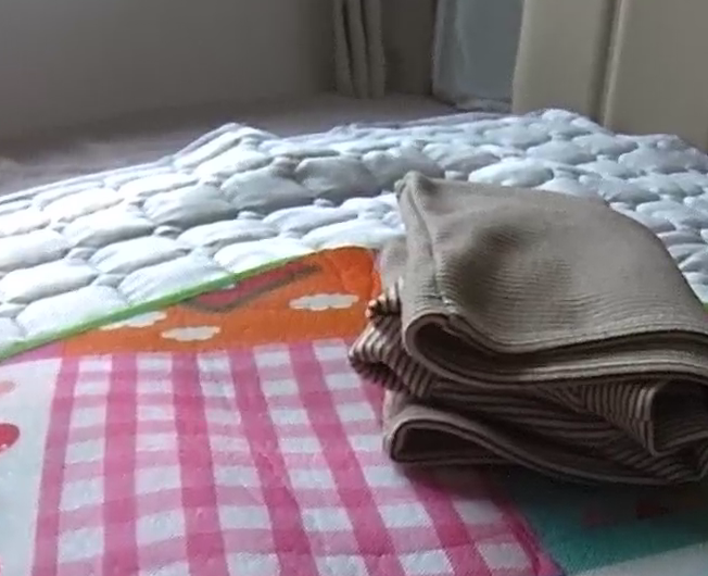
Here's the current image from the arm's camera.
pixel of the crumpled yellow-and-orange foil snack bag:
Crumpled yellow-and-orange foil snack bag not found
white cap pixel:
Not in view
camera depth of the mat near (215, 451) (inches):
13
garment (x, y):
(554, 345)
